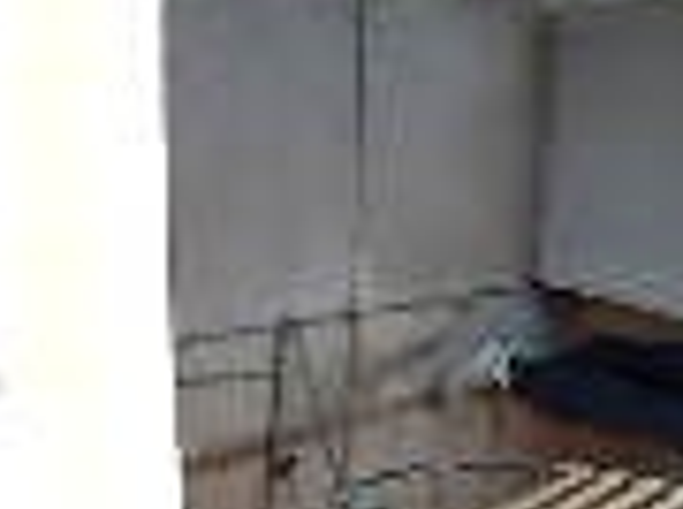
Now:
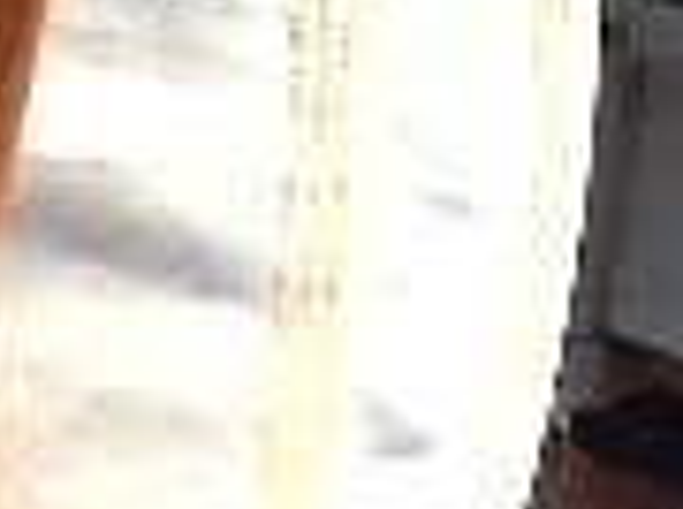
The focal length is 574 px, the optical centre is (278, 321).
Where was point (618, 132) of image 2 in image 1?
[530, 89]
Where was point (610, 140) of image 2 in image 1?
[517, 96]
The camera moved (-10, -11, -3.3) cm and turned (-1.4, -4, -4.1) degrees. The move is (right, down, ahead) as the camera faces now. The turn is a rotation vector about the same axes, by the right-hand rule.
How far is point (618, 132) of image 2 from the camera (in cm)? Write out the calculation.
In image 1: (530, 89)
Lens distortion: too large to triangulate
Depth by eye ≈ 136.6 cm
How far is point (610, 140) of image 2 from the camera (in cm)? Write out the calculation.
In image 1: (517, 96)
Lens distortion: too large to triangulate
Depth by eye ≈ 135.8 cm
